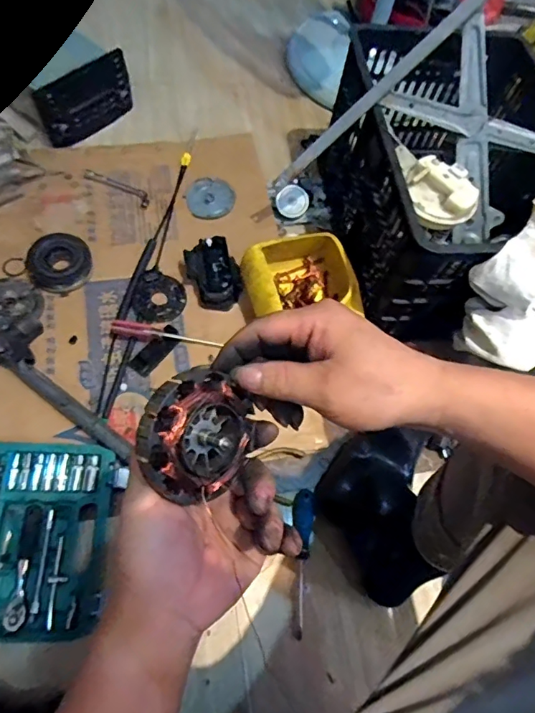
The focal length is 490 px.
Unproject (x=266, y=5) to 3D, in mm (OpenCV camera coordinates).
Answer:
(-3, -968, 1355)

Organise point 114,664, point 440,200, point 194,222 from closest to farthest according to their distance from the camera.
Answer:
point 114,664 → point 440,200 → point 194,222

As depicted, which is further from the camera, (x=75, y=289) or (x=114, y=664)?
(x=75, y=289)

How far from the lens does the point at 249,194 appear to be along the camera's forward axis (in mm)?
1013

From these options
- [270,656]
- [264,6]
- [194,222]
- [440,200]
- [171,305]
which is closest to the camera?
[270,656]

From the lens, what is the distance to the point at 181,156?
1032mm

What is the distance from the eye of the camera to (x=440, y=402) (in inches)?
11.12

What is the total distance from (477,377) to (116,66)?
1.043 meters

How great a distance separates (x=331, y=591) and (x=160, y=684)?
0.501 meters

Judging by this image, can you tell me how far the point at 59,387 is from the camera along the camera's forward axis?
2.536 feet

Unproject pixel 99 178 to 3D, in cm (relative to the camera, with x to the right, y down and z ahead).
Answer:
(-34.0, -36.1, 99.4)

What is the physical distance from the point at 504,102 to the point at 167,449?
1.047 meters

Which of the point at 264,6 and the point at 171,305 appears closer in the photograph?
the point at 171,305

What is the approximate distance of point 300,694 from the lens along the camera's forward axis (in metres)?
0.653

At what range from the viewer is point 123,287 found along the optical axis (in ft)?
2.909

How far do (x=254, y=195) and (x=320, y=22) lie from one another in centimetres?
60.7

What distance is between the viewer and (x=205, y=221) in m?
0.978

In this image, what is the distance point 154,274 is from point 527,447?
0.726 m

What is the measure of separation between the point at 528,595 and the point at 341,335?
0.243 metres

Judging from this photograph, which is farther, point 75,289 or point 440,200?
point 75,289

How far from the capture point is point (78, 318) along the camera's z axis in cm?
86.2

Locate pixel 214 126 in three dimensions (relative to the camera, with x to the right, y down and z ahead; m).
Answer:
(-0.125, -0.538, 1.151)

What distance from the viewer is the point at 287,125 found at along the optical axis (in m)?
1.140
